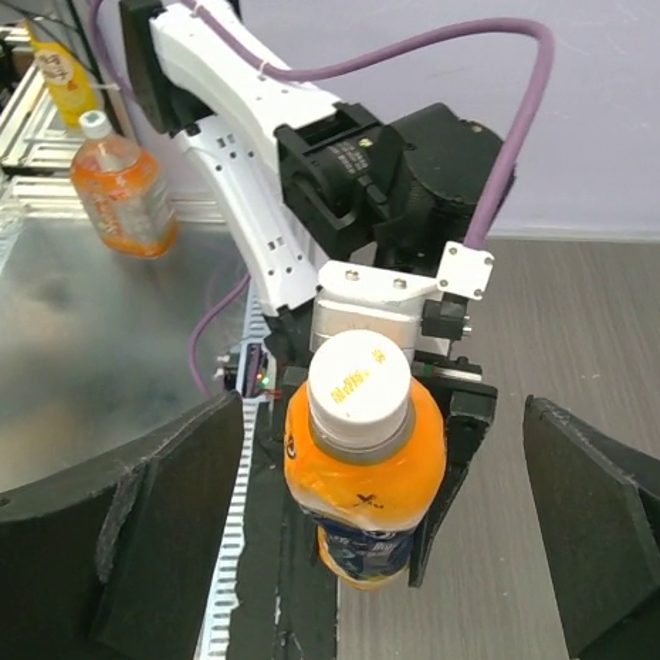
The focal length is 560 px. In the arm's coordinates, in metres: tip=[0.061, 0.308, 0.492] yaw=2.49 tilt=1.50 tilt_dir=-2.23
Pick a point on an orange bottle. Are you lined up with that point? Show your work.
Orange bottle: pixel (365, 436)
Where the gripper would land if it went straight down: (377, 426)
Error right in the image ~ -0.003 m
Error up in the image ~ 0.000 m
Image right, in the arm's axes = (cos(yaw), sin(yaw)) = (cos(2.49), sin(2.49)) = (-0.795, 0.606)
Image up, in the arm's axes = (-sin(yaw), cos(yaw)) = (-0.606, -0.795)
Move = error right * image right + error up * image up = -0.003 * (-0.795, 0.606) + 0.000 * (-0.606, -0.795) = (0.002, -0.002) m
Goal = tip + move = (0.061, 0.308) + (0.002, -0.002) = (0.063, 0.306) m
Distance to move = sqrt(0.002**2 + (-0.002)**2) = 0.003 m
Lined up (within 0.02 m)? 0.003 < 0.02, so yes
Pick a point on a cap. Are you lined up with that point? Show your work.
Cap: pixel (358, 379)
Where the gripper would land if it went straight down: (377, 426)
Error right in the image ~ -0.006 m
Error up in the image ~ 0.012 m
Image right, in the arm's axes = (cos(yaw), sin(yaw)) = (cos(2.49), sin(2.49)) = (-0.795, 0.606)
Image up, in the arm's axes = (-sin(yaw), cos(yaw)) = (-0.606, -0.795)
Move = error right * image right + error up * image up = -0.006 * (-0.795, 0.606) + 0.012 * (-0.606, -0.795) = (-0.003, -0.013) m
Goal = tip + move = (0.061, 0.308) + (-0.003, -0.013) = (0.058, 0.295) m
Distance to move = sqrt((-0.003)**2 + (-0.013)**2) = 0.013 m
Lined up (within 0.02 m)? 0.013 < 0.02, so yes
